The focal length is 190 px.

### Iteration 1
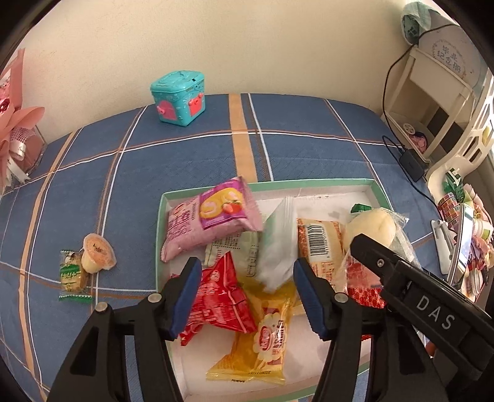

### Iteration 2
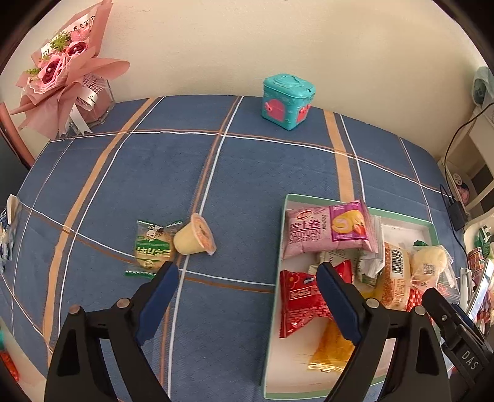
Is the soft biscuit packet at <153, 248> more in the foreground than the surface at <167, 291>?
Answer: no
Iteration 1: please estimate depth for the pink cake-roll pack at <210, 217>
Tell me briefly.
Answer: Close to 15.2 cm.
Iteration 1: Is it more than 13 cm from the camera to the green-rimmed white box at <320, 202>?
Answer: yes
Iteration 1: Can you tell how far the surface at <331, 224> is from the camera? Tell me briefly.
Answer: Its depth is about 18.1 cm.
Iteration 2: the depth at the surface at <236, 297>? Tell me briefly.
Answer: Roughly 19.1 cm.
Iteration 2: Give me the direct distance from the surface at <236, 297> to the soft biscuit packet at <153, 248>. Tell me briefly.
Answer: That's roughly 10.6 cm.
